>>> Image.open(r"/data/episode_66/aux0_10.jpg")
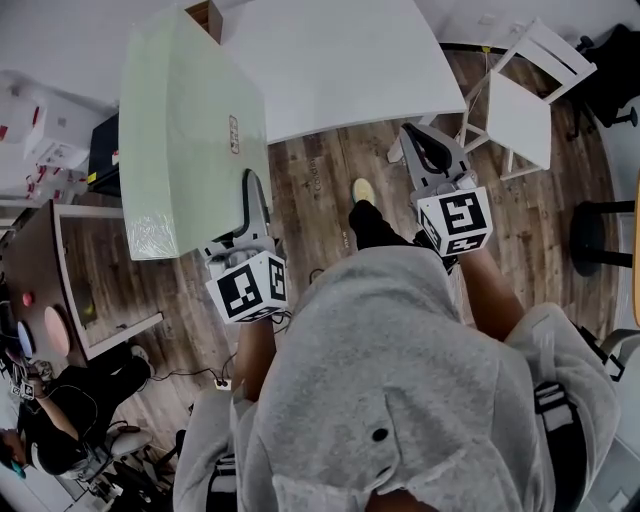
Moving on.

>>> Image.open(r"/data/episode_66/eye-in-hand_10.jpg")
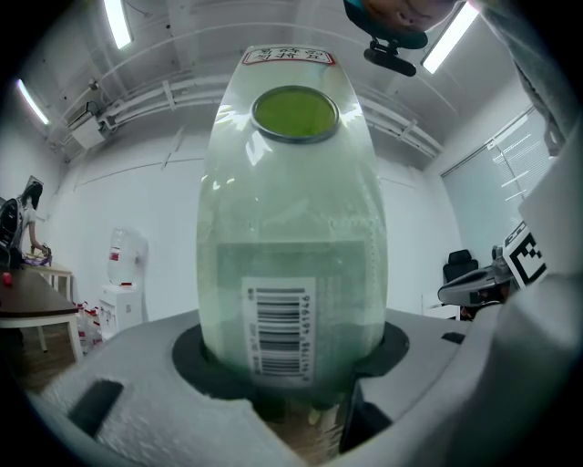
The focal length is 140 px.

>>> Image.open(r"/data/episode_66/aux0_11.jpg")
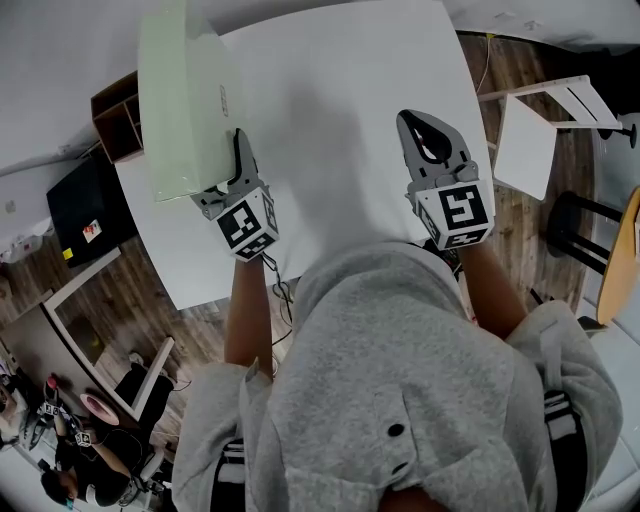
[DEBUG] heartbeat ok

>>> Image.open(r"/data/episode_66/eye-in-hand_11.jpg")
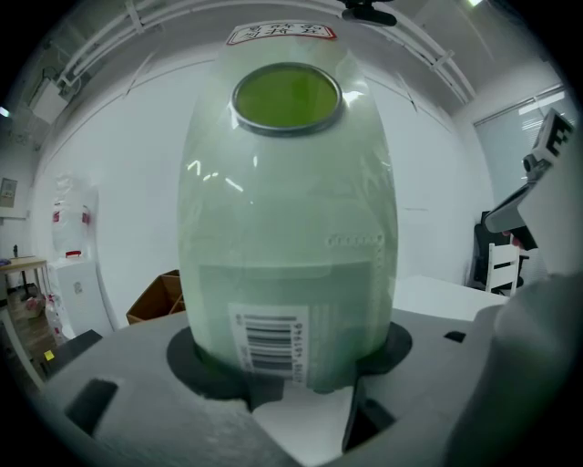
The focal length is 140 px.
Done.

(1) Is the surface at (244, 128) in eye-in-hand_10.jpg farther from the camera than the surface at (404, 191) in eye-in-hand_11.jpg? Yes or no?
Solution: no
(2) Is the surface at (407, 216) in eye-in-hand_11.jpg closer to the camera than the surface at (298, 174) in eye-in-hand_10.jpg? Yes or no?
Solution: no
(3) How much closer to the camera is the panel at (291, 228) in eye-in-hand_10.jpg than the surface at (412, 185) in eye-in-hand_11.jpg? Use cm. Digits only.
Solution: 60.4
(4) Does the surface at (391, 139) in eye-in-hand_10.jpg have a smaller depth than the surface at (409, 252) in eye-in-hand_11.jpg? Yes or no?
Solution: no
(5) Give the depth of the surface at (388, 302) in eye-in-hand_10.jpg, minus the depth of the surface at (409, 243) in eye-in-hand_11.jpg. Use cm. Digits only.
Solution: 40.3
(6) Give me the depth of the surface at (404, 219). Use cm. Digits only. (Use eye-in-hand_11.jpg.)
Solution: 65.7
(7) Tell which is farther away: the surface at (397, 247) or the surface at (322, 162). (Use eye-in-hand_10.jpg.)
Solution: surface at (397, 247)
